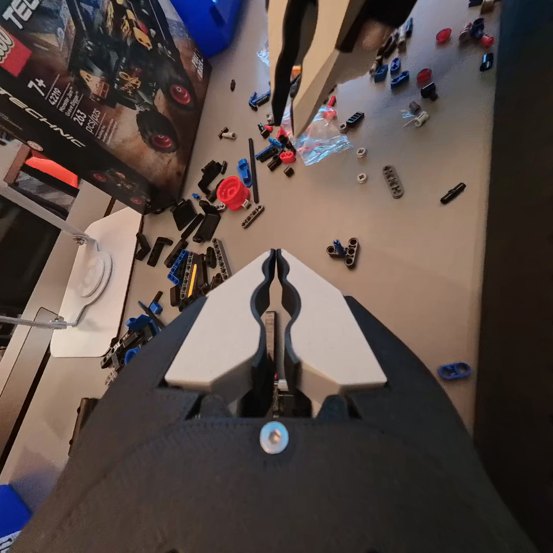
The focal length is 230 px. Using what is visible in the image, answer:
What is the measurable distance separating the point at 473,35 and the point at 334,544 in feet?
1.037

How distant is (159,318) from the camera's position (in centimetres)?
26.7

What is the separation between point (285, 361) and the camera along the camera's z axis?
0.076 m

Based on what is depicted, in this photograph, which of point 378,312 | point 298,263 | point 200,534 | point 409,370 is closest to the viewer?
point 200,534

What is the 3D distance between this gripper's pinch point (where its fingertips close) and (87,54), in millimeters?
276

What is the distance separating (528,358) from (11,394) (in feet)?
2.058

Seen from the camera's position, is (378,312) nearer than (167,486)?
No

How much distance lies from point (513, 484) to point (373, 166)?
0.692 ft

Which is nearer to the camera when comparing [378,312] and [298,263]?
[298,263]

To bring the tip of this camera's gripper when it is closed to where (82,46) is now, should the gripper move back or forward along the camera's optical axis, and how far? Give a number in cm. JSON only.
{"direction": "forward", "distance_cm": 6.7}

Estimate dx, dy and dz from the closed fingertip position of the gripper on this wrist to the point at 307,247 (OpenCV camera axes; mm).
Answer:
(27, -10, 54)

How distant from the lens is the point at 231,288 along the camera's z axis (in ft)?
0.327

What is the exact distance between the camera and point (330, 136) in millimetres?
222

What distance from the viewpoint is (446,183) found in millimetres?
169

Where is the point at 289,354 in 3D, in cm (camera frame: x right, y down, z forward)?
(0.4, 2.4, 7.2)

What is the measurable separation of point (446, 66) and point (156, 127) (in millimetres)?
303

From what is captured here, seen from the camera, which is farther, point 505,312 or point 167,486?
point 505,312

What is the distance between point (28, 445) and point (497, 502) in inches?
19.57

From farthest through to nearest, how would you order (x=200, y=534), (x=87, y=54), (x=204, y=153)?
(x=204, y=153)
(x=87, y=54)
(x=200, y=534)

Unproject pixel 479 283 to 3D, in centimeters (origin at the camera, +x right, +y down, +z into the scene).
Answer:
(12.5, 0.5, 14.3)

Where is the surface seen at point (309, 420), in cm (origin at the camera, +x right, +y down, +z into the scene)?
(0.7, 3.2, 5.2)

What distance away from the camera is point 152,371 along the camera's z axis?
0.218 ft

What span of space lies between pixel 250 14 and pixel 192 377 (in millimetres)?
551

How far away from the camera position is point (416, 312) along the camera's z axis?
0.154m

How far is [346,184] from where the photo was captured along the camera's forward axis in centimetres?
20.7

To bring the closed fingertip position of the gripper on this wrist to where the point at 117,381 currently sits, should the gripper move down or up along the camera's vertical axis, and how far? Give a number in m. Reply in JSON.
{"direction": "down", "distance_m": 0.044}

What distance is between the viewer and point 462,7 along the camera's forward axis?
203 mm
